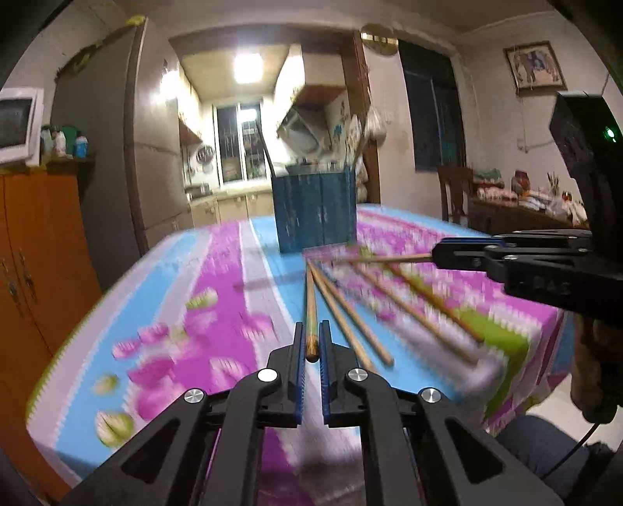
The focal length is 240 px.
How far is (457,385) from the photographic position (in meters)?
0.127

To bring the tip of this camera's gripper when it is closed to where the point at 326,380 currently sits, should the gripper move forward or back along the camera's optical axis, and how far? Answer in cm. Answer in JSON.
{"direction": "back", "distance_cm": 5.0}

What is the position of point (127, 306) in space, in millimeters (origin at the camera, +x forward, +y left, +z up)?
(268, 262, -59)

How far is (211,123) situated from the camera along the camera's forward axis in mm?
2956

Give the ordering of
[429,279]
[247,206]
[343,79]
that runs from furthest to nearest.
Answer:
[247,206], [343,79], [429,279]

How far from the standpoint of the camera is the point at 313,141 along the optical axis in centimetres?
240.4

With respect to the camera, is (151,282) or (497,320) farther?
(151,282)

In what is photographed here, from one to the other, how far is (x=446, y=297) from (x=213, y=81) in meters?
3.352

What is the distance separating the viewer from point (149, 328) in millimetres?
220

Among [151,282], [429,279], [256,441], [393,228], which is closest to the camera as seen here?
[256,441]

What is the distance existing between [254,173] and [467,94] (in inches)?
124.86

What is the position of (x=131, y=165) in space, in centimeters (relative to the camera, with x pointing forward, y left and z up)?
(66.5, 67.8, 38.1)

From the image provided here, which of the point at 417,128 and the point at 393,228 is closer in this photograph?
the point at 393,228

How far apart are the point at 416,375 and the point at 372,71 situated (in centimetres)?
198.7

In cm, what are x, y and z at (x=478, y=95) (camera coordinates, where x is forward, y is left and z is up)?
(153.7, -173.8, 175.8)

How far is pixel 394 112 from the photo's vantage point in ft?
4.873

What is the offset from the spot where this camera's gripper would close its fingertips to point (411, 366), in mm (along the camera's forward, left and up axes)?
(24, -75, -40)

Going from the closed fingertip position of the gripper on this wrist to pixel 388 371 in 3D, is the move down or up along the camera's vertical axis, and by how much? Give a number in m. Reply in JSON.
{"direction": "down", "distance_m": 0.041}

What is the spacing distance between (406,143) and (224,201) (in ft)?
7.804

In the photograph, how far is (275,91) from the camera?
8.935ft

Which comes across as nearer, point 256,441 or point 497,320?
point 256,441

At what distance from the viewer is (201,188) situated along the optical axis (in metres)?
2.750

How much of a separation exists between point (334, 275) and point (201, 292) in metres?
0.181

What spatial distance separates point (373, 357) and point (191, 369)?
14.7cm

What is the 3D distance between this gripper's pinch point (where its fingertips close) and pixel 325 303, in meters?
0.124

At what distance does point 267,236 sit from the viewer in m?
0.548

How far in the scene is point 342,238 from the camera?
42.3 cm
